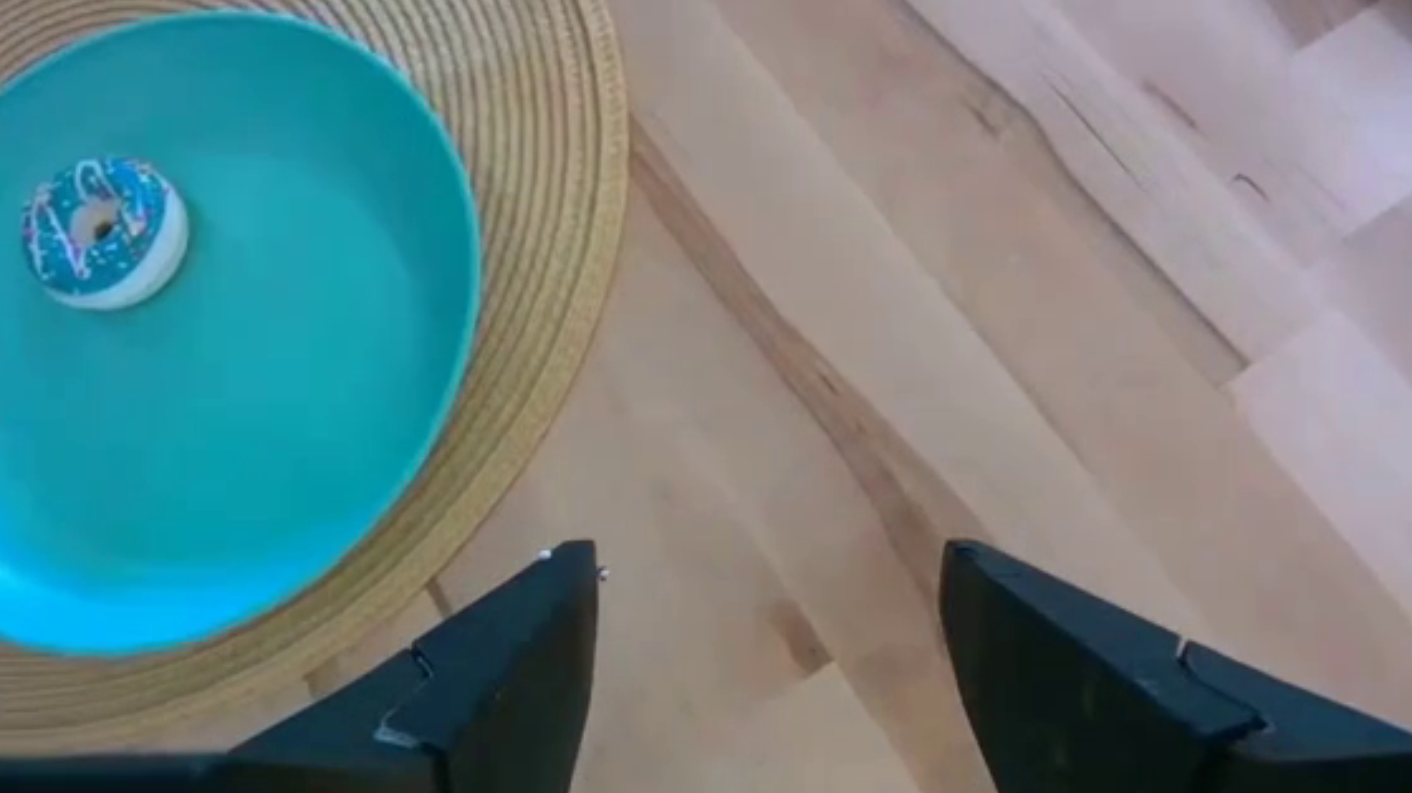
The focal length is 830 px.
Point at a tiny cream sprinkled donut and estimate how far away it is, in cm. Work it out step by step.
Location: (102, 220)
Edge pixels: (23, 233), (188, 233)
Apparent size = 188 - 23 = 165 px
Physical size ≈ 4.8 cm
Depth = focal length · physical size / apparent size = 830 · 4.8 / 165 = 24.1 cm
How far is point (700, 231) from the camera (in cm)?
25.3
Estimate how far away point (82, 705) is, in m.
0.237
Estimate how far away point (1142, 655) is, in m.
0.072
